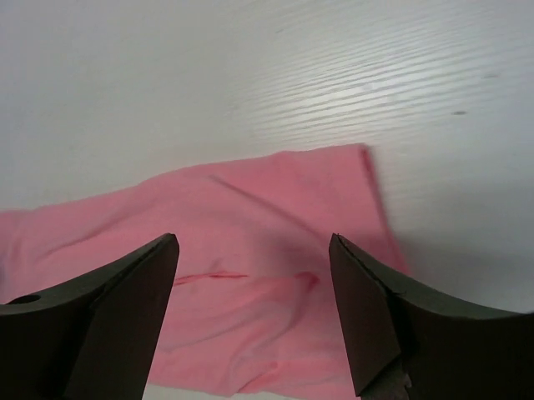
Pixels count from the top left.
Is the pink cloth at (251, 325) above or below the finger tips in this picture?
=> The pink cloth at (251, 325) appears below the finger tips in the picture.
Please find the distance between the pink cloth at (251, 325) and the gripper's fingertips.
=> I'd put it at 13.1 centimeters.
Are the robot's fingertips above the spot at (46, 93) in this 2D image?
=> No.
